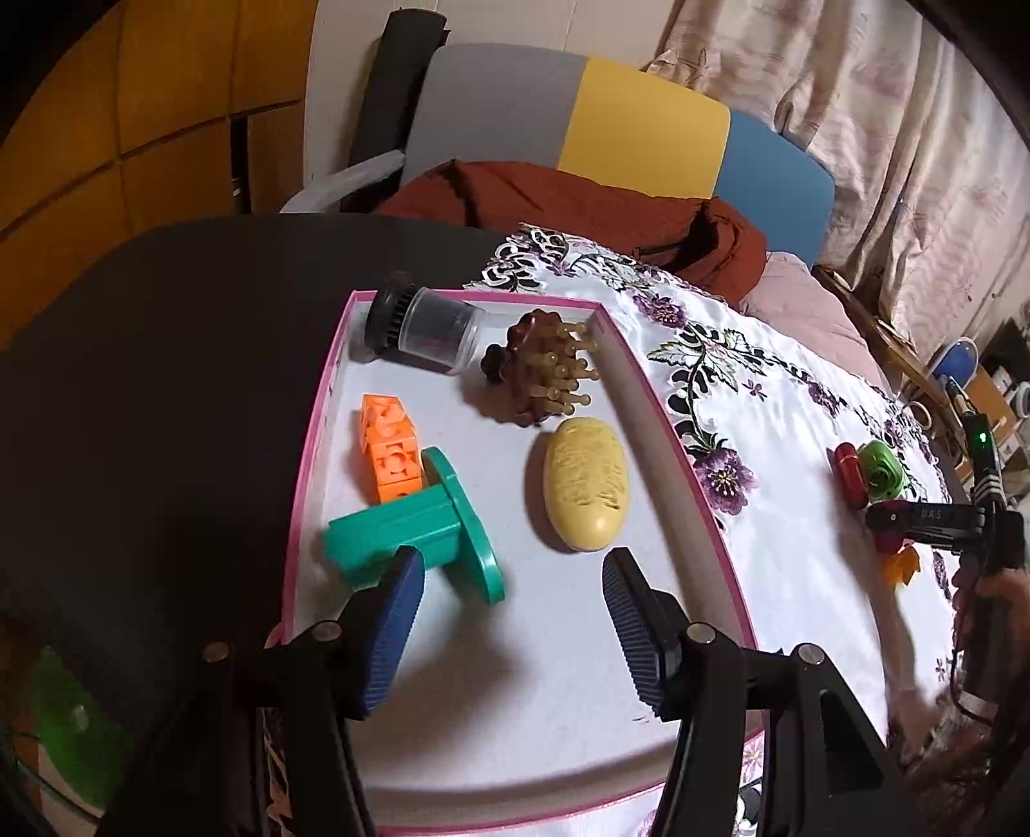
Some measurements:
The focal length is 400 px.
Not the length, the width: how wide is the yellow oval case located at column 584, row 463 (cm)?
4.2
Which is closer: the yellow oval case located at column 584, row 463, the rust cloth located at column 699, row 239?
yellow oval case
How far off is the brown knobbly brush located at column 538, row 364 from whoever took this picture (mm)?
206
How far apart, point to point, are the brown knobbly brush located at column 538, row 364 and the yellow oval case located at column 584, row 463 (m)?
0.058
